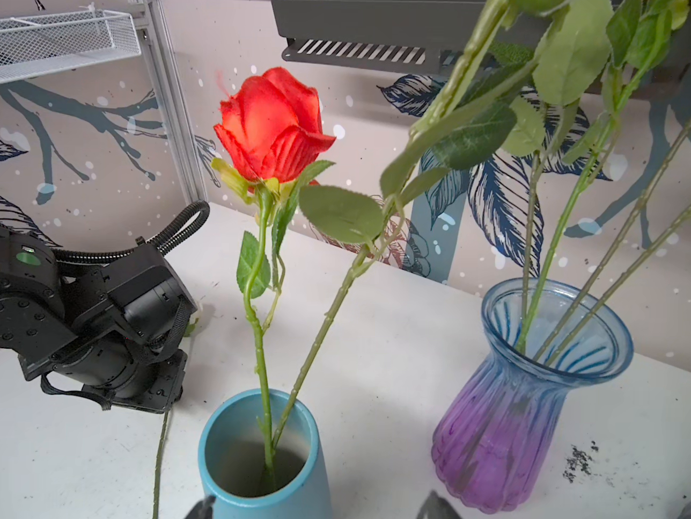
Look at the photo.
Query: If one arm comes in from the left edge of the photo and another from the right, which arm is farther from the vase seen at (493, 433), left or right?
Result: left
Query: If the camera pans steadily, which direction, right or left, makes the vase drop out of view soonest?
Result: left
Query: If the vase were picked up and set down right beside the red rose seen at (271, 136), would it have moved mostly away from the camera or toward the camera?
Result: toward the camera
